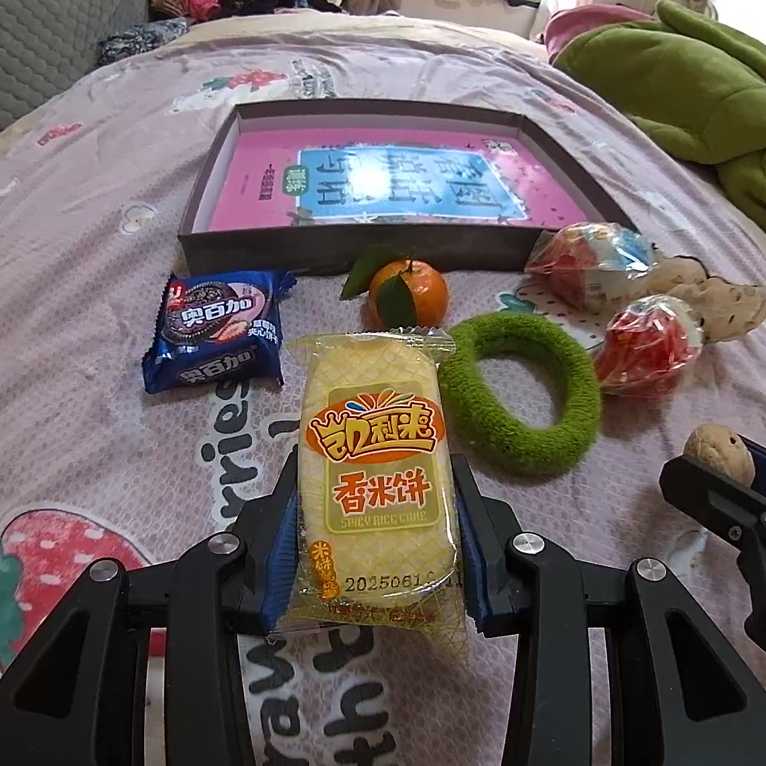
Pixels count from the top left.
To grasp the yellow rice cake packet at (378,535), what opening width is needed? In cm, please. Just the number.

3.8

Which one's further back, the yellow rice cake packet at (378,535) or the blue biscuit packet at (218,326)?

blue biscuit packet

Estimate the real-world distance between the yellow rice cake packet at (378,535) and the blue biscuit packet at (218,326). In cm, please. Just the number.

12.2

